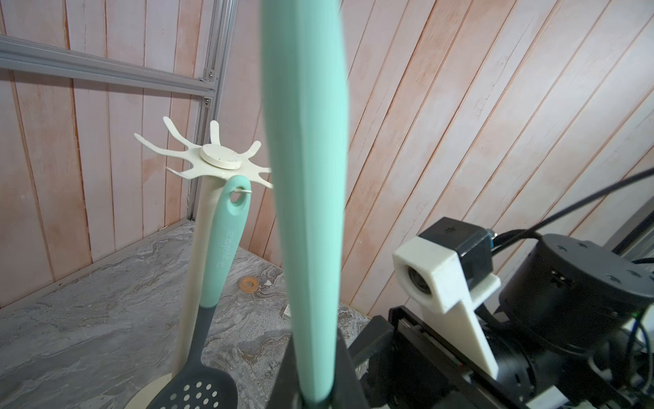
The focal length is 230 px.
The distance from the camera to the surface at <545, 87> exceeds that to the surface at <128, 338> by 6.5 cm.
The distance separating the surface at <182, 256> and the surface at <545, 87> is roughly 88.8 cm.
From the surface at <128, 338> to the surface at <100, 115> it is 37.8 cm.
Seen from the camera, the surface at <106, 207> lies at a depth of 48.6 cm.
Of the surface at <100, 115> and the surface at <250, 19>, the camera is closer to the surface at <100, 115>.
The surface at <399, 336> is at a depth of 17.3 cm.
